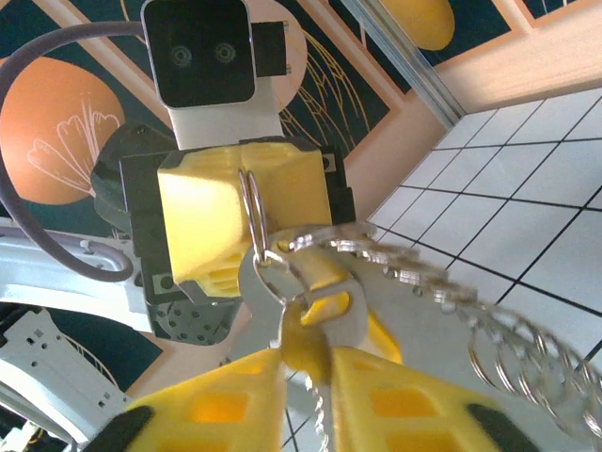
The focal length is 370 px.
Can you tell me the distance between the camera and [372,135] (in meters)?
0.789

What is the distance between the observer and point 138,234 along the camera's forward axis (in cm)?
16.0

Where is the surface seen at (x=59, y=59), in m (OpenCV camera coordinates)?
(-0.427, -0.301, 0.652)

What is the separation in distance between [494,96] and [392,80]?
0.202m

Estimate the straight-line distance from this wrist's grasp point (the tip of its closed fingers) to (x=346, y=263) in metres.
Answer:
0.029

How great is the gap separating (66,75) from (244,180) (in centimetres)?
74.5

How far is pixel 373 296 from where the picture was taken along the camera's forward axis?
0.102 metres

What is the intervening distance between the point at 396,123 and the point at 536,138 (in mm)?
325

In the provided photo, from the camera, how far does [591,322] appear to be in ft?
0.942

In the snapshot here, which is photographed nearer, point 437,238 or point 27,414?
point 27,414

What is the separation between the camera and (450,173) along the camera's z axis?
62.9cm

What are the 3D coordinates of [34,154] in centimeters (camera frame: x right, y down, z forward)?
(-48.5, -13.6, 66.9)

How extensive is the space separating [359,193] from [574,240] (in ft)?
1.573

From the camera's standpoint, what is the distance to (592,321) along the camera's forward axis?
28.7 centimetres

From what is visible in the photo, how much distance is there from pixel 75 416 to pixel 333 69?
2.319ft

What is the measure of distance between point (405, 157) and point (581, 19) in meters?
0.382

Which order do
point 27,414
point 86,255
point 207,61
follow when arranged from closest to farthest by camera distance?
point 207,61, point 86,255, point 27,414

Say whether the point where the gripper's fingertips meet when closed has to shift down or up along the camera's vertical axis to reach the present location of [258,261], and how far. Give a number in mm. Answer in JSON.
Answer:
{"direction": "up", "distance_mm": 26}

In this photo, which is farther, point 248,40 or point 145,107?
point 145,107

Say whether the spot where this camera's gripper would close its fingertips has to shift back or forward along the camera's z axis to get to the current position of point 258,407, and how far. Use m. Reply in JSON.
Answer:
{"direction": "back", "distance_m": 0.029}

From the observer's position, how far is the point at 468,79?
70.0cm

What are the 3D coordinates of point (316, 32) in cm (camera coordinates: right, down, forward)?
(3.1, -39.1, 73.3)

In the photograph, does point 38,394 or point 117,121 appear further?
point 117,121

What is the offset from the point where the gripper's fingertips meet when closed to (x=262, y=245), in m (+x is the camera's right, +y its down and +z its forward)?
(-0.011, -0.031, -0.002)

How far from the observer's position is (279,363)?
0.081 metres

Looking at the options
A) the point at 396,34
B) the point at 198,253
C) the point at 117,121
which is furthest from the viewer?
the point at 396,34

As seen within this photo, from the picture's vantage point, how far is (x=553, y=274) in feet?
1.123
